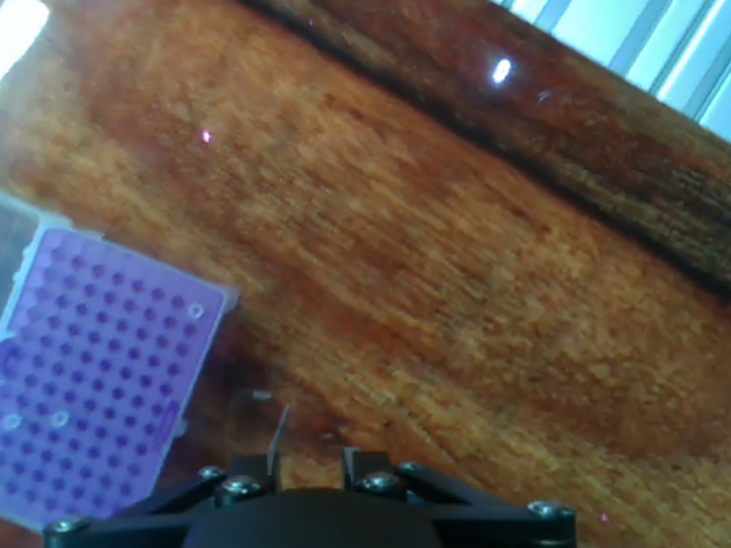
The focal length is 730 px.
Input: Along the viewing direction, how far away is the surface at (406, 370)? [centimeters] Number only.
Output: 34.7
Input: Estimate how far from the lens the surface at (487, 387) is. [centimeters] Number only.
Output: 34.7
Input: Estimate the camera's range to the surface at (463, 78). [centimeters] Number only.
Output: 34.5
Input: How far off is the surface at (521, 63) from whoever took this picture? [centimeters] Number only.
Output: 34.6
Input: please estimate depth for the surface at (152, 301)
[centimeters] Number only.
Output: 29.9
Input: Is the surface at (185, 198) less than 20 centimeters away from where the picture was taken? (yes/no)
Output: no
